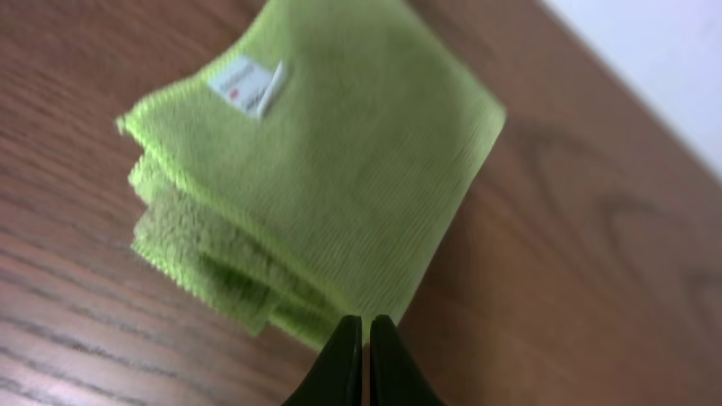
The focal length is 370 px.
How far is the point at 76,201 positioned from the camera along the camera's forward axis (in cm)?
14.6

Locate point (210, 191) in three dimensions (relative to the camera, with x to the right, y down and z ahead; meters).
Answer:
(-0.060, -0.005, 0.143)

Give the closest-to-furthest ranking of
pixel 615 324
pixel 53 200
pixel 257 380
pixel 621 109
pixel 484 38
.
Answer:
pixel 53 200 → pixel 257 380 → pixel 484 38 → pixel 615 324 → pixel 621 109

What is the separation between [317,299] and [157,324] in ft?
0.225

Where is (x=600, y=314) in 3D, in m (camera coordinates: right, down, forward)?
(0.166, 0.078, 0.255)

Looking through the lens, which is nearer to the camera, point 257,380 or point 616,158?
point 257,380

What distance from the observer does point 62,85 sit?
0.148 meters

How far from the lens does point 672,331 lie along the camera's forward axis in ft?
0.932

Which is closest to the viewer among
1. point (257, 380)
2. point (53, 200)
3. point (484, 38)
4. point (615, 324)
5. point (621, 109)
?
point (53, 200)

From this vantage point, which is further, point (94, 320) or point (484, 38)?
point (484, 38)

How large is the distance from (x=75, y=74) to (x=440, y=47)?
0.181m

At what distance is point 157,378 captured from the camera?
0.151 m

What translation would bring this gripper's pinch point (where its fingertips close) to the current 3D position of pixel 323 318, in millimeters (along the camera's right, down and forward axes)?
(-16, 14, 57)

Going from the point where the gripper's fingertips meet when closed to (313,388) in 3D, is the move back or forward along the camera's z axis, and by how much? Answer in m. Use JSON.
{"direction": "back", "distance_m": 0.036}

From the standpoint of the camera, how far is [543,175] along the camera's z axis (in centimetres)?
24.5

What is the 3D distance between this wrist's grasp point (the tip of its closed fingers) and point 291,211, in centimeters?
7.3

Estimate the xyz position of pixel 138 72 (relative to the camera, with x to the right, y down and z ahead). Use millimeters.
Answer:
(-98, -57, 158)

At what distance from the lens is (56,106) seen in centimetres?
14.6

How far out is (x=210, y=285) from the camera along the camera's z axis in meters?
0.141

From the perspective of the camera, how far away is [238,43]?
173mm

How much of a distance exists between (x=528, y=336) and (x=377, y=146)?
15.5 centimetres

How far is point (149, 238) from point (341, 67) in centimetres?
11.5

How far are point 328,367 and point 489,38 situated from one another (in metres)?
0.236

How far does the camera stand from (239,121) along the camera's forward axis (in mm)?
155

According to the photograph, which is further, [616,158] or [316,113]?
[616,158]

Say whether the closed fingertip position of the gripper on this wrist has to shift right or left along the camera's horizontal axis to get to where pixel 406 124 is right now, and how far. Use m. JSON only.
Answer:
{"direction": "right", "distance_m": 0.023}
